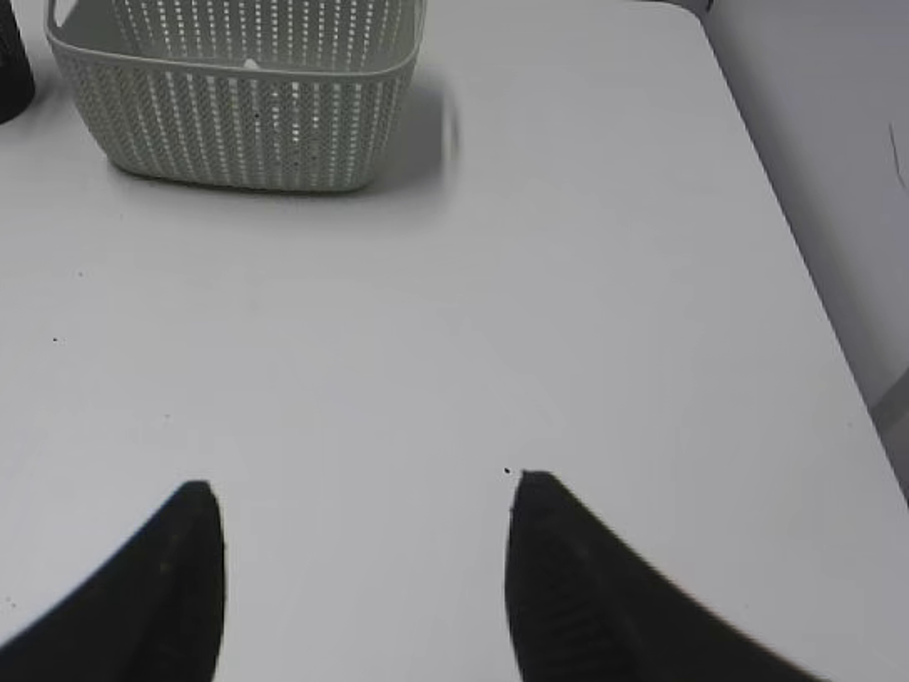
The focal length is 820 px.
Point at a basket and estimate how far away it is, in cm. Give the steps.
Position in the image: (228, 92)
Endpoints: (74, 96), (405, 96)
Apparent size = 405 - 74 = 331 px
Actual size ~ 17.7 cm
Depth = focal length * actual size / apparent size = 820 * 17.7 / 331 = 43.8 cm
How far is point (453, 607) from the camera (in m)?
0.333
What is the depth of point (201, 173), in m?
0.474
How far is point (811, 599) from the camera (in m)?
0.343
